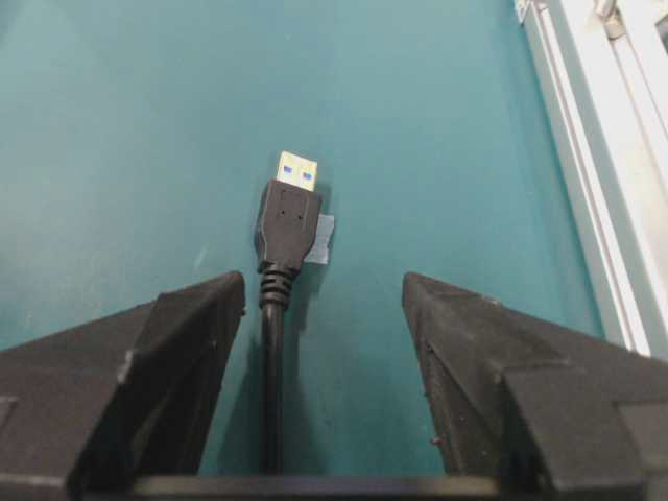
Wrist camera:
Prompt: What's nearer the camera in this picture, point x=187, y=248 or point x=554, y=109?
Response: Point x=187, y=248 is the nearer one.

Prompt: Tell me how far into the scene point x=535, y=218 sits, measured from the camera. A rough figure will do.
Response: It's roughly 20 cm from the lens.

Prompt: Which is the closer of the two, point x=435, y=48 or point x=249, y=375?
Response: Should be point x=249, y=375.

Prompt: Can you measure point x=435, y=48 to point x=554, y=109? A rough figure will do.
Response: Around 5 cm, point to point.

